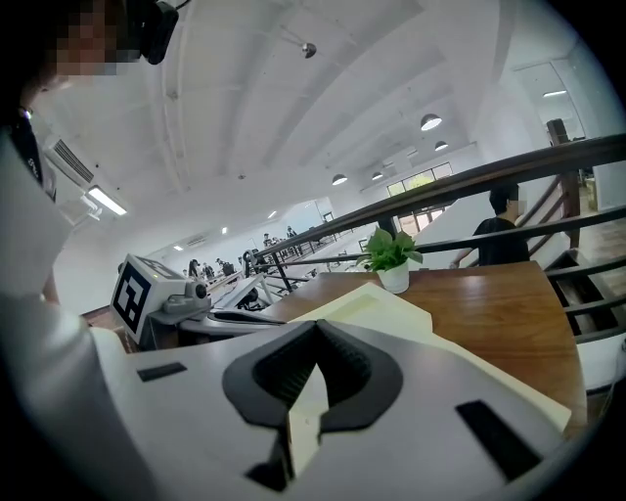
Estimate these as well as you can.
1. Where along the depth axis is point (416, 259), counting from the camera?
It's 0.338 metres away.
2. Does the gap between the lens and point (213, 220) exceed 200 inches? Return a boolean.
False
